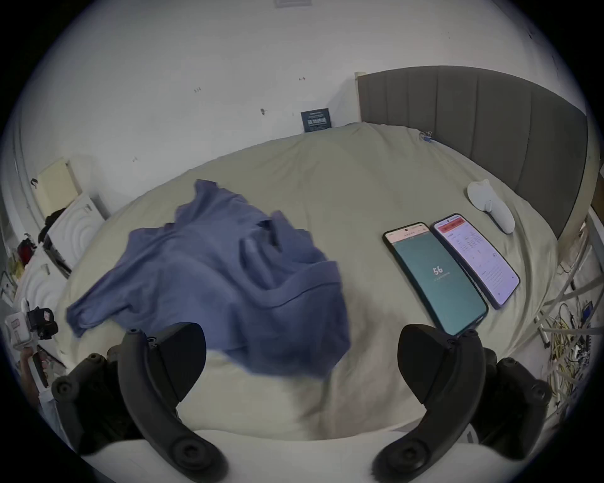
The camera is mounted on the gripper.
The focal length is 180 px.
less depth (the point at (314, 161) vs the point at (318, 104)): point at (314, 161)
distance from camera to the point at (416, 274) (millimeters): 183
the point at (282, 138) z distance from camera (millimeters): 901
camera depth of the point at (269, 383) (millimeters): 135
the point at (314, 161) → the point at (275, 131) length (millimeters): 707
